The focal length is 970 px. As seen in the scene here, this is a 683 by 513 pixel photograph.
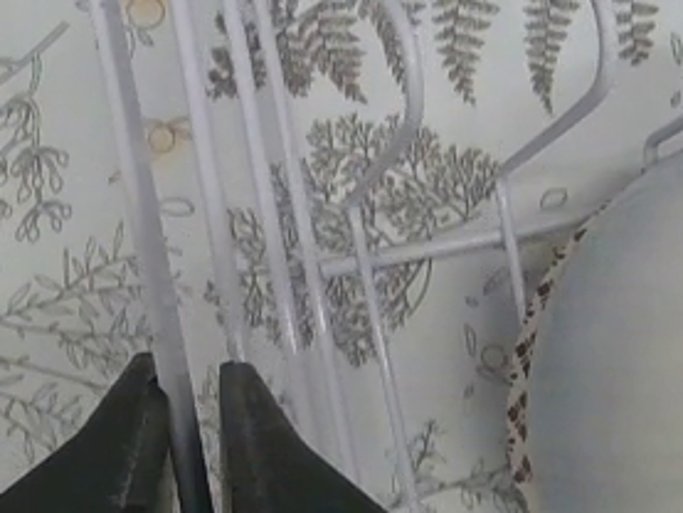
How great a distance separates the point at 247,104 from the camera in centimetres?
24.2

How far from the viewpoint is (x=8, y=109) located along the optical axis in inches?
9.69

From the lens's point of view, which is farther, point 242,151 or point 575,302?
point 242,151

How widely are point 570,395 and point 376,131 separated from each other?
9.7 centimetres

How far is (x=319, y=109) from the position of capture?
0.240 m

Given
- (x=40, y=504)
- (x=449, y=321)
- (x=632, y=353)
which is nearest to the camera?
(x=40, y=504)

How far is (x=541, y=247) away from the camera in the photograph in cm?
23.5

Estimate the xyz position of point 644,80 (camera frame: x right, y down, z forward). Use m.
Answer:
(0.069, -0.041, 0.236)

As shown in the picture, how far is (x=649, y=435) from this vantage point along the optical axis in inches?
5.92

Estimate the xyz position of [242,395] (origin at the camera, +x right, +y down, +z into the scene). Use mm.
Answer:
(-13, 18, 123)

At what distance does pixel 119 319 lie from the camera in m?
0.241

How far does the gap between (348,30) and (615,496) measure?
133 mm

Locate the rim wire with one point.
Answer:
(109, 35)

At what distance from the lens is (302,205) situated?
0.239 m

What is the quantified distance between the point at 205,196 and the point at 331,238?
0.108 ft

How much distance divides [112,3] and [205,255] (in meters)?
0.070

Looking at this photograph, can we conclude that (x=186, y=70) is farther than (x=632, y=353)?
Yes

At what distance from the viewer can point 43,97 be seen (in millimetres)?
246
